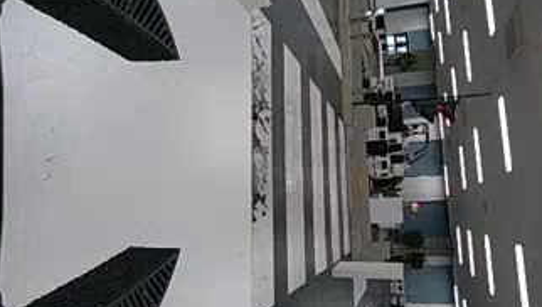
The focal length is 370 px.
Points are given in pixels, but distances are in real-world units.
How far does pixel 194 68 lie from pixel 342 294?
5.42 meters

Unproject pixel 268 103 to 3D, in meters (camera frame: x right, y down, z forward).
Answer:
(-0.013, -0.396, 2.936)

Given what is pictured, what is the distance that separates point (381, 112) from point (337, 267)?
5.20 m

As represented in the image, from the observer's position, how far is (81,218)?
0.33 meters

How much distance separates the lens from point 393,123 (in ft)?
31.58

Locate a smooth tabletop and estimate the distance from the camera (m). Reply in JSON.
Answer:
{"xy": [207, 154], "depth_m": 0.533}

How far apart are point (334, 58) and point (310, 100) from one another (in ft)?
6.73

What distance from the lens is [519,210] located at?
205.12 inches

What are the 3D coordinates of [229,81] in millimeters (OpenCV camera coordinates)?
(-66, -118, 614)

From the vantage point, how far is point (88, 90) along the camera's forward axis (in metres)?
0.35

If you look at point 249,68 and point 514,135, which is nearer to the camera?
point 249,68

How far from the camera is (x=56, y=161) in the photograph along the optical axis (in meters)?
0.31

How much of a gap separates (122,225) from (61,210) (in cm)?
6.8

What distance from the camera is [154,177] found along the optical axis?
421 millimetres

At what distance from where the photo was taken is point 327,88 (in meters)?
5.26

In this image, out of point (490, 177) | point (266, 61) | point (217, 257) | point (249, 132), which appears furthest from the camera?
point (490, 177)

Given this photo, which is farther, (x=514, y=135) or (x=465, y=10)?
(x=465, y=10)

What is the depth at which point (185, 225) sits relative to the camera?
1.543 ft
